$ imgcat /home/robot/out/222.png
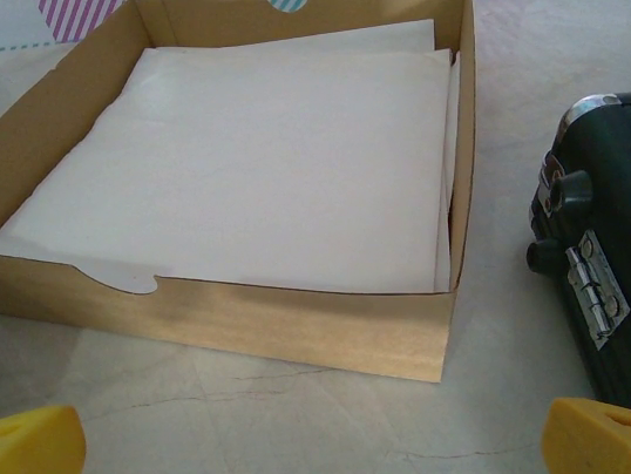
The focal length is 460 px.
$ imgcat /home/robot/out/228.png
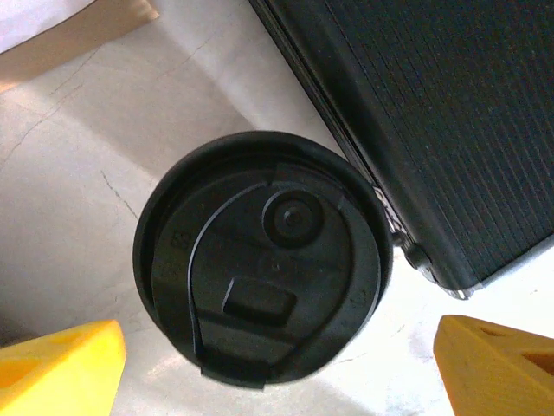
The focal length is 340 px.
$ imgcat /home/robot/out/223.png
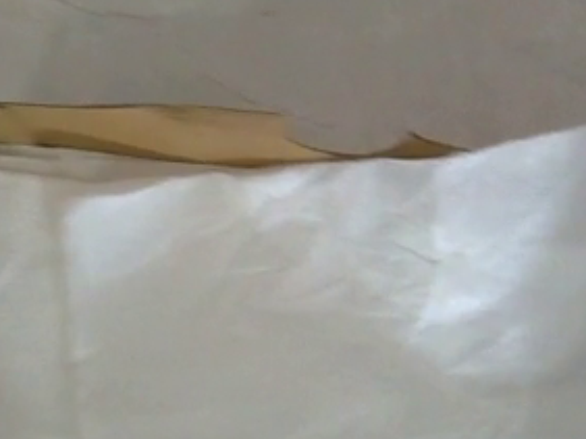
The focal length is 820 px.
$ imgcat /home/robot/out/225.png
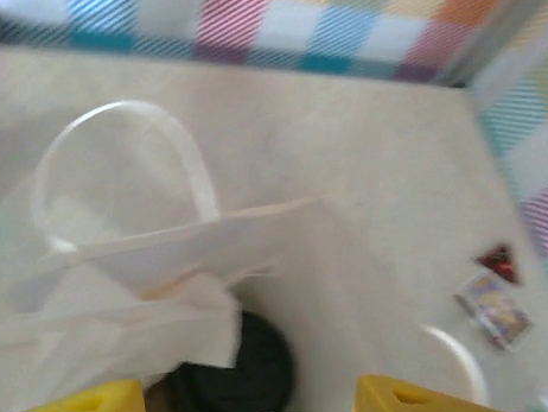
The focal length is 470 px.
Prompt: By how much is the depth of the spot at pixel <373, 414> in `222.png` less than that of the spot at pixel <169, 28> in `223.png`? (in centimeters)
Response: 10.4 centimeters

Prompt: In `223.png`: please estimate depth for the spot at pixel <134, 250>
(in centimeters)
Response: 21.7 centimeters

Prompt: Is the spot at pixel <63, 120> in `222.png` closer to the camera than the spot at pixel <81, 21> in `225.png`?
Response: Yes

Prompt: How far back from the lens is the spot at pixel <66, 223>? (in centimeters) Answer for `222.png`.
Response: 21.1 centimeters

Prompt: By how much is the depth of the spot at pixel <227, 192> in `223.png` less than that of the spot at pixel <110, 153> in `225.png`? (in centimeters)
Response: 31.9 centimeters

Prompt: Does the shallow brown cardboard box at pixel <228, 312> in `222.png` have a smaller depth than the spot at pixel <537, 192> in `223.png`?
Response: Yes

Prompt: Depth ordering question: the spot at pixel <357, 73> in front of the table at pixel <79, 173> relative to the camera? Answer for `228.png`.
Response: Yes

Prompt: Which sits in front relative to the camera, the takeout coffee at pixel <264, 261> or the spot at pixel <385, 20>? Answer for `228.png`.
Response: The takeout coffee at pixel <264, 261>

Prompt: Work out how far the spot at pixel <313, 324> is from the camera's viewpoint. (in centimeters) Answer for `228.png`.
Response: 11.5 centimeters

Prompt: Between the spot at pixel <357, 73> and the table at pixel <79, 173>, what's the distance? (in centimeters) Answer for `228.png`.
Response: 17.2 centimeters

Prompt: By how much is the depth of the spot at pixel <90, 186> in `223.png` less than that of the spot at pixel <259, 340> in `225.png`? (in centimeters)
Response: 12.1 centimeters

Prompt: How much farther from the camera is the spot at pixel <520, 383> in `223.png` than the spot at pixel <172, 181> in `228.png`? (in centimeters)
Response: 9.5 centimeters

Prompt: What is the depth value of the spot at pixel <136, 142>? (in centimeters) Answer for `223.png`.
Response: 21.6 centimeters

